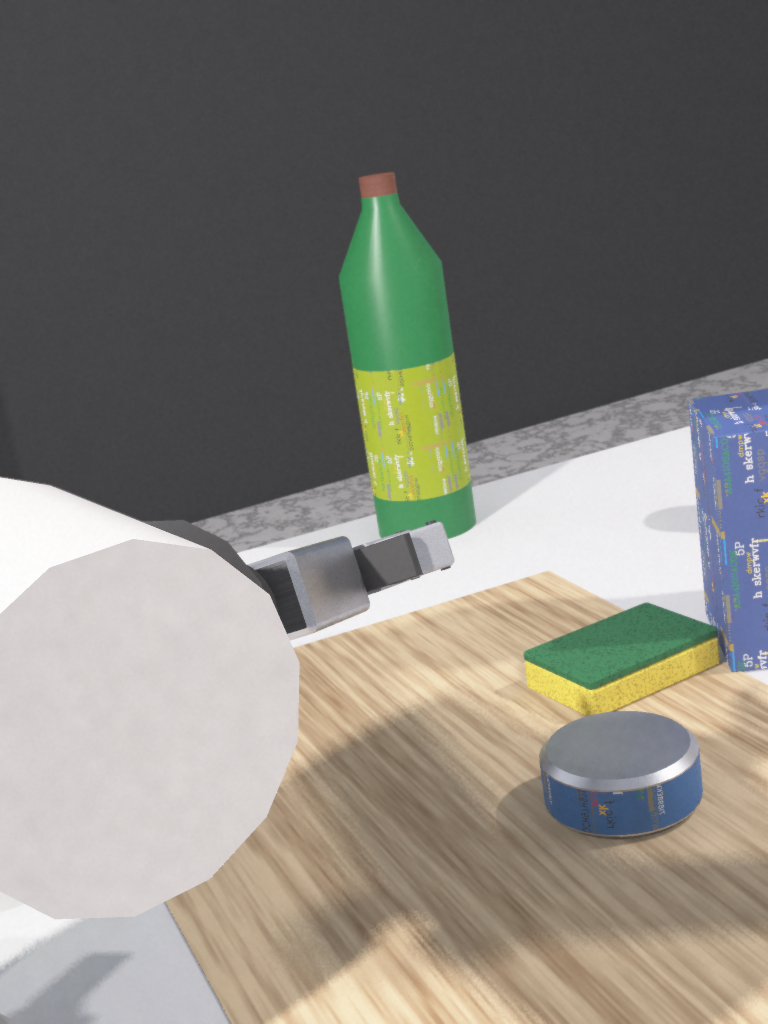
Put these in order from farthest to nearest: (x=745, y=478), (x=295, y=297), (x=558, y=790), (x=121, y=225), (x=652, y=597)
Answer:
(x=295, y=297)
(x=121, y=225)
(x=652, y=597)
(x=745, y=478)
(x=558, y=790)

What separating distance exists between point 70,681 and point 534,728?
52.3cm

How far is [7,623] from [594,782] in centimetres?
42.8

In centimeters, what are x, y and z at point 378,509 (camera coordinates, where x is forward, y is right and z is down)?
(124.0, -0.5, -0.2)

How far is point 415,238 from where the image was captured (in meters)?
1.167

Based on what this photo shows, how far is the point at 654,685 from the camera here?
879 millimetres

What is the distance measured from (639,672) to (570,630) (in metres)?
0.128

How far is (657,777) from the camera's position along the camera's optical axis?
2.359 feet

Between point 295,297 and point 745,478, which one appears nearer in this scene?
point 745,478

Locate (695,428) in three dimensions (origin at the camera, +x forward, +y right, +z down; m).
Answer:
(0.919, 0.203, -0.055)

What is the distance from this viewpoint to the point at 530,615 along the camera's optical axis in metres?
1.032

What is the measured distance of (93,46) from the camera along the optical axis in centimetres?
330.5

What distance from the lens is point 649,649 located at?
883mm

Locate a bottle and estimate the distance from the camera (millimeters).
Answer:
[404, 369], 1175 millimeters

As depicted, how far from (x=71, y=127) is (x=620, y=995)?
9.999 ft

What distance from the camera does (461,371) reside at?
394.2 cm

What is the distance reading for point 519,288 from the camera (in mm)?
3972

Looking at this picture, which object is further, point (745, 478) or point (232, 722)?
point (745, 478)
